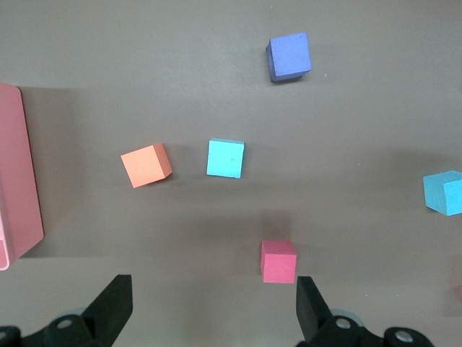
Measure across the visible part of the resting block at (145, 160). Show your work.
True size ≈ 5.9 cm
Edge pixels: (141, 148), (152, 181)
Size in the image = √((152 - 141)² + (181 - 148)²) = 35 px
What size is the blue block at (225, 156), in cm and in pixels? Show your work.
True size ≈ 6.0 cm
Edge pixels: (223, 176), (227, 140)
Size in the image = √((227 - 223)² + (176 - 140)²) = 36 px
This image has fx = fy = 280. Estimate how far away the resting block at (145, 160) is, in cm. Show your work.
Distance = focal length × true size / size in the image = 280 × 5.9 / 35 = 47.2 cm
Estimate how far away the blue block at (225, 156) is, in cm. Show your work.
Distance = focal length × true size / size in the image = 280 × 6.0 / 36 = 46.7 cm
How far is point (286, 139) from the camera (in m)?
0.528
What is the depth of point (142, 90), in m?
0.511
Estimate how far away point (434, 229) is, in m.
0.564
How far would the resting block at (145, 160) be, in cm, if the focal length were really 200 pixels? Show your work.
Distance = focal length × true size / size in the image = 200 × 5.9 / 35 = 33.7 cm
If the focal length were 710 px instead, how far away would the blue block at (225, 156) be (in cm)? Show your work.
Distance = focal length × true size / size in the image = 710 × 6.0 / 36 = 118.3 cm
